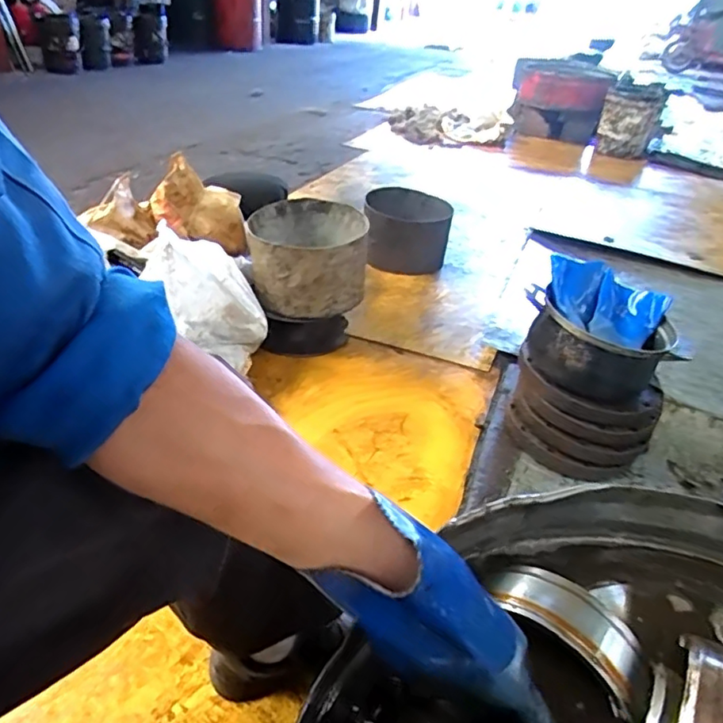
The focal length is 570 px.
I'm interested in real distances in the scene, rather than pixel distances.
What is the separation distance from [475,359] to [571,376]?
42.3cm

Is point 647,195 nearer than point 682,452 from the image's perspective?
No

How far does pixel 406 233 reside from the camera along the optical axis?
175.6 cm

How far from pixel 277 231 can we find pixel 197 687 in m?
1.024

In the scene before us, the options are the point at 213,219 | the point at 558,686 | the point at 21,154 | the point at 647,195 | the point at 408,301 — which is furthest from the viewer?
the point at 647,195

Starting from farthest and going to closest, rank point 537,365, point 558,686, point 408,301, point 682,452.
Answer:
point 408,301 > point 682,452 > point 537,365 > point 558,686

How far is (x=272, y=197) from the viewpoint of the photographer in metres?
1.571

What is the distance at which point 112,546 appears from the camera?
1.308 ft

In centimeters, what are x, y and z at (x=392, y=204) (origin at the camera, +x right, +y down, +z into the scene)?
(9.6, -48.7, 177.5)

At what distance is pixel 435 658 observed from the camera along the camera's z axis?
1.138 feet

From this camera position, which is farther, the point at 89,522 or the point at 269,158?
the point at 269,158

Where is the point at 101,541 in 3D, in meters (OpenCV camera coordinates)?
(-0.182, 0.127, 0.394)

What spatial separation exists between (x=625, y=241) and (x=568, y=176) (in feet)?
2.077

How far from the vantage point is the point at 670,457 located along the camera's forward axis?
1.191 metres

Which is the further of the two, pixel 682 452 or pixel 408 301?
pixel 408 301

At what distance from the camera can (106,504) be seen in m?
0.381

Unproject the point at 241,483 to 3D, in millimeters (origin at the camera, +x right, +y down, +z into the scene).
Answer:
(-72, 74, 341)

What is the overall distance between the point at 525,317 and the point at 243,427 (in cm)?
141.8

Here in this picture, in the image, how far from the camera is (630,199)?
8.294 feet

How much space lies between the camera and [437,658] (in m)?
0.348

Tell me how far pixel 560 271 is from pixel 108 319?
0.918m

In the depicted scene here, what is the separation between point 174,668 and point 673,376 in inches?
50.57

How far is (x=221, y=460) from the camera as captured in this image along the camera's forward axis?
0.338m
